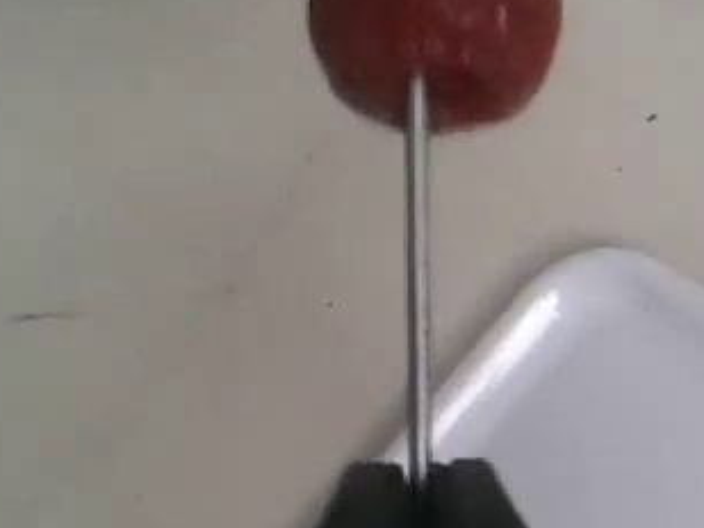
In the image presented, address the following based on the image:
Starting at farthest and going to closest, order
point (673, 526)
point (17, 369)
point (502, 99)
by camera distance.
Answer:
point (17, 369)
point (673, 526)
point (502, 99)

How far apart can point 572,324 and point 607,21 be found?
0.127 m

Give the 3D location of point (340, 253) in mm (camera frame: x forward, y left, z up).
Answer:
(419, 4, 4)

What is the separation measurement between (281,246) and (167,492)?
4.01 inches

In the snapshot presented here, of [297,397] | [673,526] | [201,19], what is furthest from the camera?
[201,19]

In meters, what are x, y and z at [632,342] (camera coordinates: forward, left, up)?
(0.324, -0.081, -0.023)

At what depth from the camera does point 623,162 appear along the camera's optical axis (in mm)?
364

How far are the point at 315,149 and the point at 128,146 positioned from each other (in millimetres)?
124

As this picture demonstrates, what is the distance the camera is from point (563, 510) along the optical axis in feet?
1.018

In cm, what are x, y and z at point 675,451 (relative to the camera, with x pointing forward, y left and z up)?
(30.0, -8.7, -5.0)

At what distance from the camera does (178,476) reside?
0.408 m

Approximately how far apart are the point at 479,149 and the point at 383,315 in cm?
7.1

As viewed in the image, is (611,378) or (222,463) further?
(222,463)

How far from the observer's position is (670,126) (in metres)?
0.360

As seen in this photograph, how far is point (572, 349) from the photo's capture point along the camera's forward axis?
0.335 m

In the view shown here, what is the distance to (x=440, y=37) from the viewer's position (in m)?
0.108

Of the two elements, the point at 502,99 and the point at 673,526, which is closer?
the point at 502,99

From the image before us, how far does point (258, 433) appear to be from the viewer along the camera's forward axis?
0.397 meters

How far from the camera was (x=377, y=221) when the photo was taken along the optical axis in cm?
41.7

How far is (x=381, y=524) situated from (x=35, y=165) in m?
0.517

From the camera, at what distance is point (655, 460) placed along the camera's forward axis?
0.302 meters

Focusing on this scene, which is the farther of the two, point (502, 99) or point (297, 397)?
point (297, 397)

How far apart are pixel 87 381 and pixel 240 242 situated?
85 millimetres
